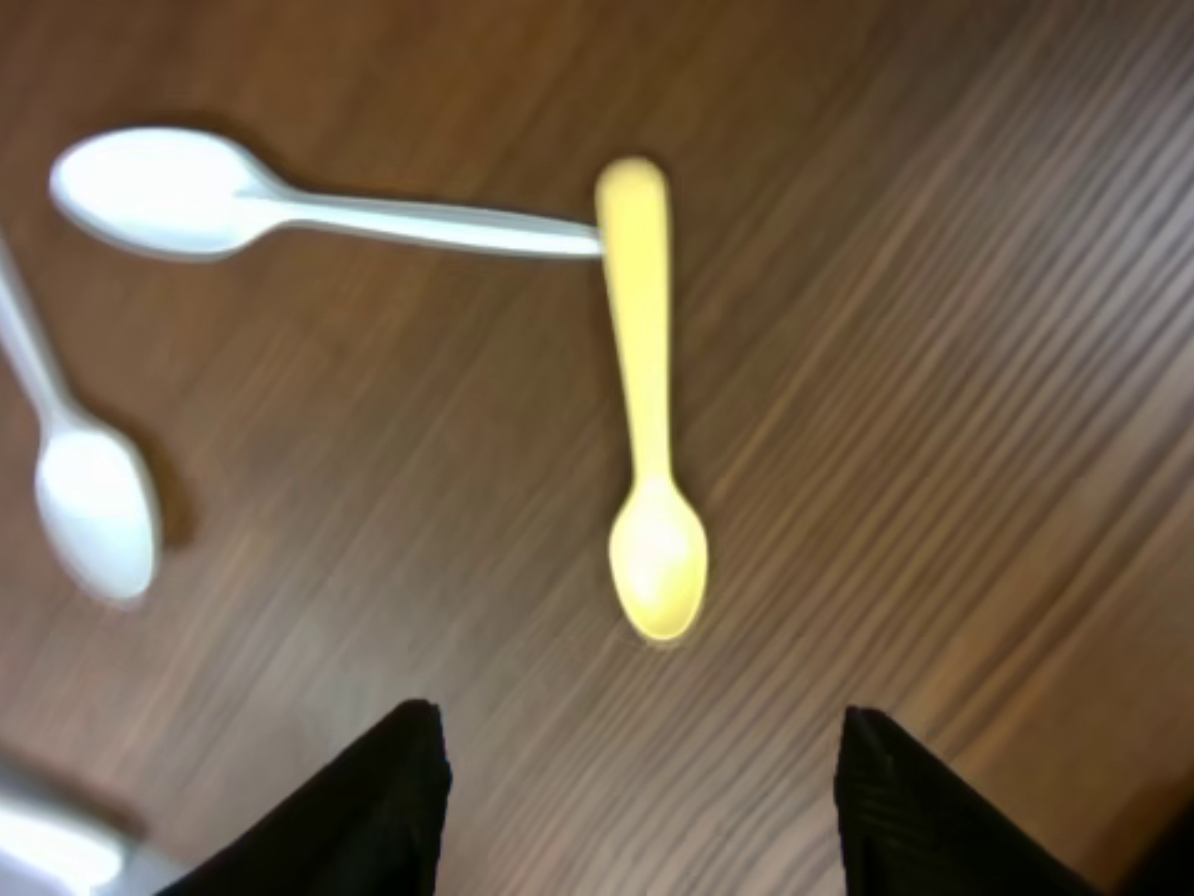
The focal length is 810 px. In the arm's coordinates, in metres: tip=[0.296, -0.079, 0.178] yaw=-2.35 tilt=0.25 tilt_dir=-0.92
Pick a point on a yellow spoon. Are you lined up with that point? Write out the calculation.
Yellow spoon: pixel (660, 538)
Where the gripper would land: (624, 447)
Gap right in the picture ≈ 0.012 m
Gap up in the picture ≈ -0.029 m
Picture right, in the arm's axes = (cos(yaw), sin(yaw)) = (cos(-2.35), sin(-2.35)) = (-0.703, -0.711)
Picture up, in the arm's axes = (-sin(yaw), cos(yaw)) = (0.711, -0.703)
Move = gap right · picture right + gap up · picture up = 0.012 · (-0.703, -0.711) + (-0.029) · (0.711, -0.703) = (-0.029, 0.012) m
New position = tip + move = (0.296, -0.079) + (-0.029, 0.012) = (0.267, -0.067) m
Length of the move = √((-0.029)² + 0.012²) = 0.031 m
Lined up (within 0.02 m)? 0.031 ≥ 0.02, so no
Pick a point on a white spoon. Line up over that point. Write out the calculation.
White spoon: pixel (95, 494)
Where the gripper would land: (624, 447)
Gap right in the picture ≈ -0.180 m
Gap up in the picture ≈ -0.014 m
Picture right, in the arm's axes = (cos(yaw), sin(yaw)) = (cos(-2.35), sin(-2.35)) = (-0.703, -0.711)
Picture up, in the arm's axes = (-sin(yaw), cos(yaw)) = (0.711, -0.703)
Move = gap right · picture right + gap up · picture up = -0.180 · (-0.703, -0.711) + (-0.014) · (0.711, -0.703) = (0.117, 0.138) m
New position = tip + move = (0.296, -0.079) + (0.117, 0.138) = (0.413, 0.059) m
Length of the move = √(0.117² + 0.138²) = 0.181 m
Lined up before moving (within 0.02 m)? 0.181 ≥ 0.02, so no
